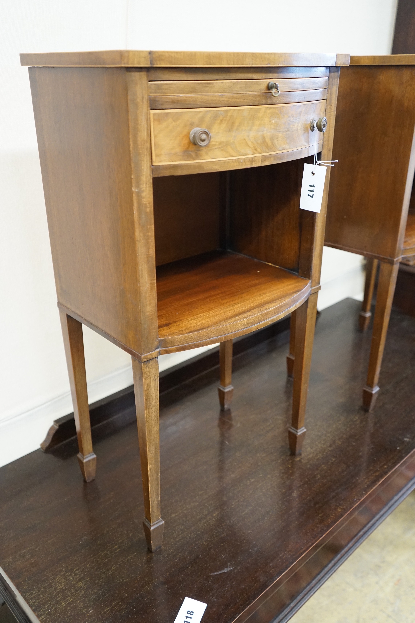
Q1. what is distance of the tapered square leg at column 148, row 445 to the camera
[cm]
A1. 114.7 cm.

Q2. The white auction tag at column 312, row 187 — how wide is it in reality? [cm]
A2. 3.5 cm.

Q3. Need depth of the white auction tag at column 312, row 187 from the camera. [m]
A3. 1.250 m.

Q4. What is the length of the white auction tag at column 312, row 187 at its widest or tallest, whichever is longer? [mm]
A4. 71 mm.

